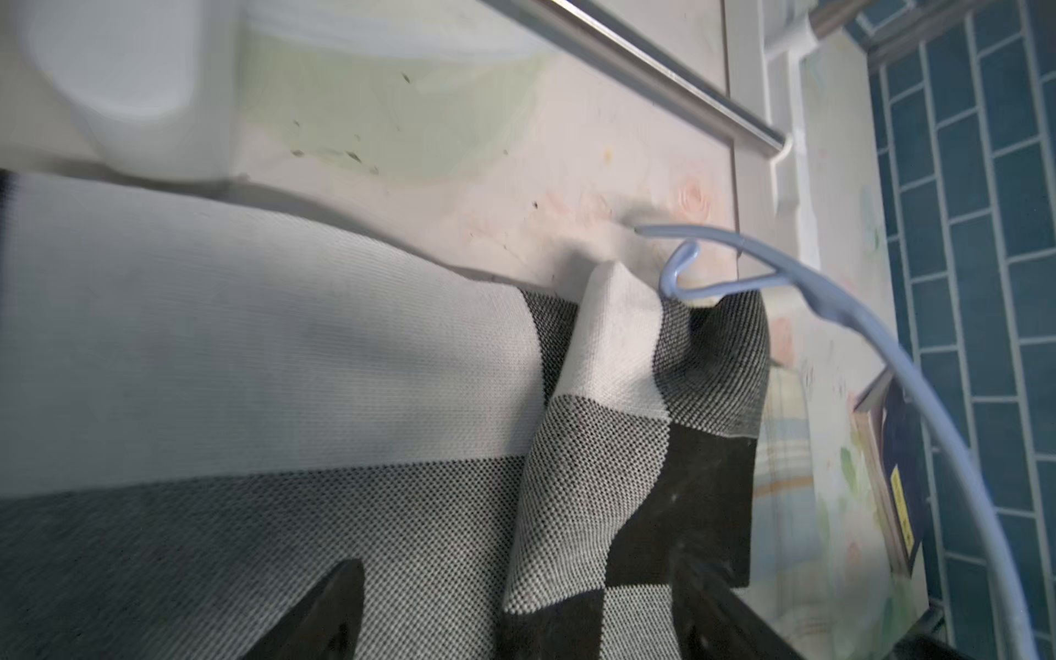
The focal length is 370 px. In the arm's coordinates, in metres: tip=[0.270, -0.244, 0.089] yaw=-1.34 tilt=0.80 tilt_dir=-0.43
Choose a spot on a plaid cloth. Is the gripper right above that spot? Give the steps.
Plaid cloth: pixel (276, 402)
Going straight down, the gripper lands at: (441, 513)
Offset right in the picture ≈ -0.055 m
Offset up in the picture ≈ 0.040 m
Picture right, in the arm's axes = (cos(yaw), sin(yaw)) = (cos(-1.34), sin(-1.34)) = (0.229, -0.973)
Picture up, in the arm's axes = (-sin(yaw), cos(yaw)) = (0.973, 0.229)
Move = offset right · picture right + offset up · picture up = -0.055 · (0.229, -0.973) + 0.040 · (0.973, 0.229) = (0.026, 0.063) m
Goal = tip + move = (0.270, -0.244) + (0.026, 0.063) = (0.296, -0.181) m
Length of the move = √(0.026² + 0.063²) = 0.068 m
Lined up (within 0.02 m)? 0.068 ≥ 0.02, so no
